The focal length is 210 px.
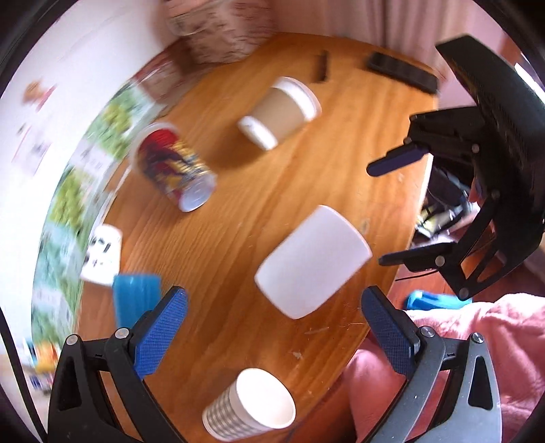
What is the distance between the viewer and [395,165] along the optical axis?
14.9 centimetres

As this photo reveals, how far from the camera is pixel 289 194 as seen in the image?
9.30 inches

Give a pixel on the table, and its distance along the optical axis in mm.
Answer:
(238, 239), 234 mm

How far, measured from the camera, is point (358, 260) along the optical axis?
0.159 meters

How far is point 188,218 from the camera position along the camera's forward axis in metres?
0.257

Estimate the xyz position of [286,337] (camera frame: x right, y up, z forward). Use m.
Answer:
(0.014, -0.113, 0.195)

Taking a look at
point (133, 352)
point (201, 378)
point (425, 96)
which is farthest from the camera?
point (425, 96)

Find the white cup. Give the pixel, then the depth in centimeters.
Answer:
(312, 261), 16.2 centimeters

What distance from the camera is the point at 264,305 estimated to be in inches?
8.24

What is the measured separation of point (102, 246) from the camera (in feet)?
0.739

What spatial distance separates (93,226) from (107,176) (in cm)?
11.3

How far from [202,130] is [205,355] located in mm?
323

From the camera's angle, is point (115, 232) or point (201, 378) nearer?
point (201, 378)

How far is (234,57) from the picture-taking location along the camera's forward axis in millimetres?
336

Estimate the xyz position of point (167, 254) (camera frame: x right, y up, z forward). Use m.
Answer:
(-0.140, -0.034, 0.250)

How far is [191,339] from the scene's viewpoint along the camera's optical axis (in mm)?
214

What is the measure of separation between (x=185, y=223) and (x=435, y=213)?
0.875 m

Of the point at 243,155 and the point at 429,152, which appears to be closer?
the point at 429,152

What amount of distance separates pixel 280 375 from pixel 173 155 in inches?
10.67
